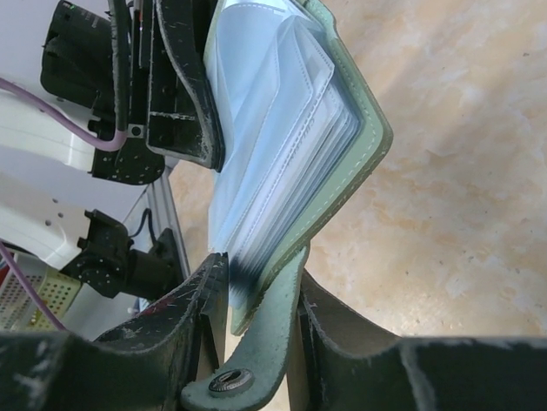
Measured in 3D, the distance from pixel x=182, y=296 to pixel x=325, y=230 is 27.2cm.
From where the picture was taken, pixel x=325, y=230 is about 35.8cm away.
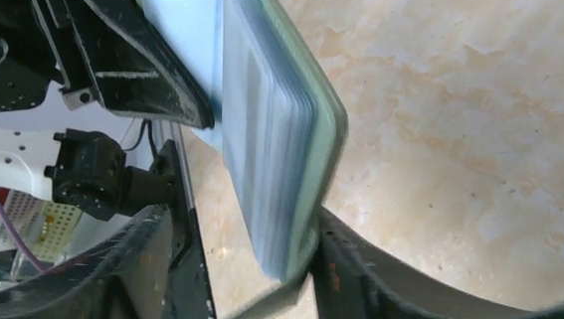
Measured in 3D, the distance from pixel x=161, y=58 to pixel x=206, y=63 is 2.6cm.
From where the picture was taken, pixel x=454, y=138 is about 26.0cm away.
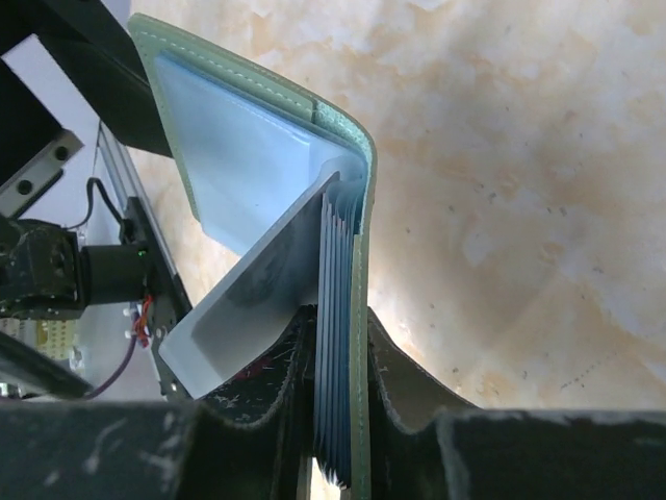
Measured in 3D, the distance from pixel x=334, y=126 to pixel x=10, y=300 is 39.5cm.
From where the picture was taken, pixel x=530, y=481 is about 3.0cm away.
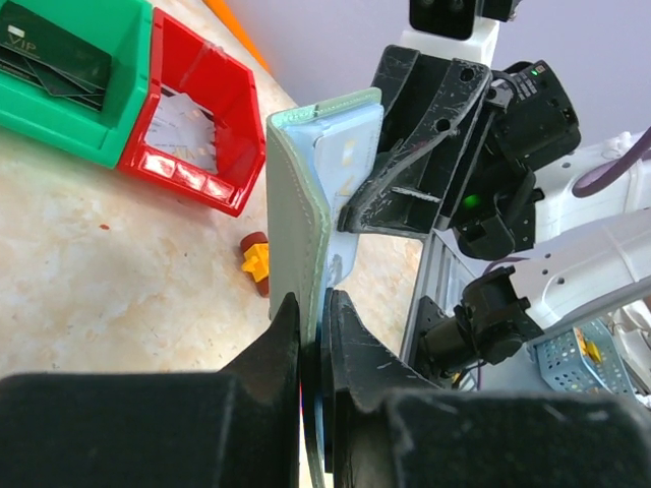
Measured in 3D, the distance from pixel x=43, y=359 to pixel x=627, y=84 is 78.3cm.
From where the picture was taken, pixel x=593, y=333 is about 101.1cm away.
